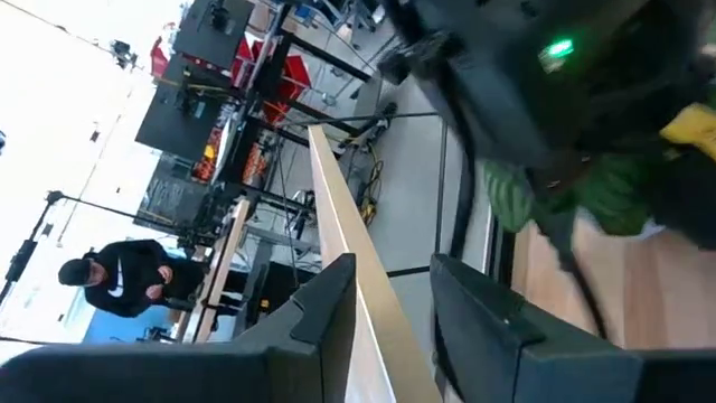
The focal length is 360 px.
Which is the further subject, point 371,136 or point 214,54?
point 371,136

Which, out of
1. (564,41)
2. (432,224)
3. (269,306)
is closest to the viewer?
(564,41)

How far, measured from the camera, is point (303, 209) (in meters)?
2.749

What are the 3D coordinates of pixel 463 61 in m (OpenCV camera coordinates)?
(0.035, -0.049, 0.123)

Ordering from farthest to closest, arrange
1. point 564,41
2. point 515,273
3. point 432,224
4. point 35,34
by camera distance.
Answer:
point 35,34, point 432,224, point 515,273, point 564,41

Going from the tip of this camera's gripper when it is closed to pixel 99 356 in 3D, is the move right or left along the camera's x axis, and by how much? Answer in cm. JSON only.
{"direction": "left", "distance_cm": 3.6}

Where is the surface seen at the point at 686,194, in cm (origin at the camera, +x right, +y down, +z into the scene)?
(15.5, -0.5, 17.0)

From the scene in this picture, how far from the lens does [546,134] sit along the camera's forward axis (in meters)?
0.120

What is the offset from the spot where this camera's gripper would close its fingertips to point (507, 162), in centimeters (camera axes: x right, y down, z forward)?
(4.8, -3.6, 3.5)

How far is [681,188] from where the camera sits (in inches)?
6.75

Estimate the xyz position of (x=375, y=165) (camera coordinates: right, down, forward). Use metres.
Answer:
(0.100, -0.280, 2.563)

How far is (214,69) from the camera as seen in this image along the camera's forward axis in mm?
2288

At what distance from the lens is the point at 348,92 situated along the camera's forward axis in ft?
11.027

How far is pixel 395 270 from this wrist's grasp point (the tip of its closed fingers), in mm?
1853

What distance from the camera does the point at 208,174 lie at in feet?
8.235

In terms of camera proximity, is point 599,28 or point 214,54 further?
point 214,54

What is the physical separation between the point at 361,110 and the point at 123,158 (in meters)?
2.587

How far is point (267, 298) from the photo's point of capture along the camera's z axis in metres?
2.123

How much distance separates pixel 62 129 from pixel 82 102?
1.057 feet

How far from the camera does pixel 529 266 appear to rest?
354 millimetres

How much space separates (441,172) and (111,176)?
3.418 meters

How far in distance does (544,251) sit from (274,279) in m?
1.972

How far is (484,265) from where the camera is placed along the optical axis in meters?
0.383

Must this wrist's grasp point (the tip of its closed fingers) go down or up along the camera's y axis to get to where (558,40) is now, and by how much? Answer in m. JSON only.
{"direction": "up", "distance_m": 0.066}

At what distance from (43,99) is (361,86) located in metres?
3.059

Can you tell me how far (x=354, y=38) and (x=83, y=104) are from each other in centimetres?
278.8

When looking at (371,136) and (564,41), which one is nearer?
(564,41)
